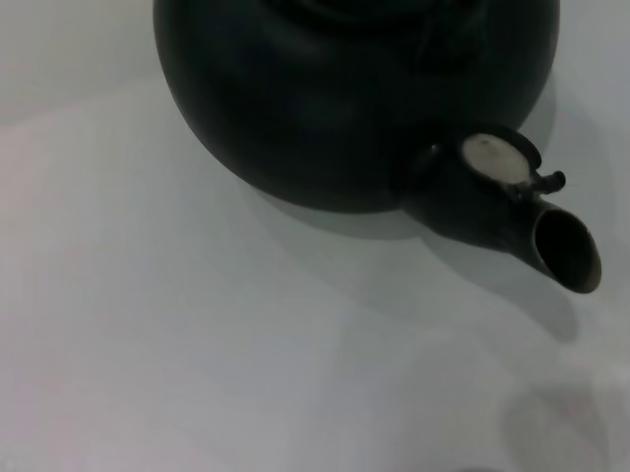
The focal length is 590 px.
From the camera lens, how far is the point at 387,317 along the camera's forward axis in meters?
0.207

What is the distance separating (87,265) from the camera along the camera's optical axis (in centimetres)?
20.9

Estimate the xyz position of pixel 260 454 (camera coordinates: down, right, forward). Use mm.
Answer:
(69, -20, 191)

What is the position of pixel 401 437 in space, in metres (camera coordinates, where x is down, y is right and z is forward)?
(0.065, 0.026, 0.194)

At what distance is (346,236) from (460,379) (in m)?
0.063

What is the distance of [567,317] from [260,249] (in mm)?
110

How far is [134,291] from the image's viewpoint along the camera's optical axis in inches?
8.15

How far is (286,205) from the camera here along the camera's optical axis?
0.219 m

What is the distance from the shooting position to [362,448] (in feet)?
0.631

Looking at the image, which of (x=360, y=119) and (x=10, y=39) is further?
(x=10, y=39)

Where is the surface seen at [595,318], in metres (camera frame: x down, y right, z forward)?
(0.028, 0.095, 0.208)

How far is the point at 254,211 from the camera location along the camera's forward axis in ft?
0.715

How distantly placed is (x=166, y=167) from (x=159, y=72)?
0.042m

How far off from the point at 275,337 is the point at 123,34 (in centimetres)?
13.7

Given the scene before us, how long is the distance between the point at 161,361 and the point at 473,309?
0.108 m

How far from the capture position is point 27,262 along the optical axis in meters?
0.209

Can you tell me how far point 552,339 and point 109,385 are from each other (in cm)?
14.9

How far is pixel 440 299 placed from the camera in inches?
8.23

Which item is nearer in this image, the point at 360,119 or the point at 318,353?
the point at 360,119

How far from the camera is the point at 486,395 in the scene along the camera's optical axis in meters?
0.199
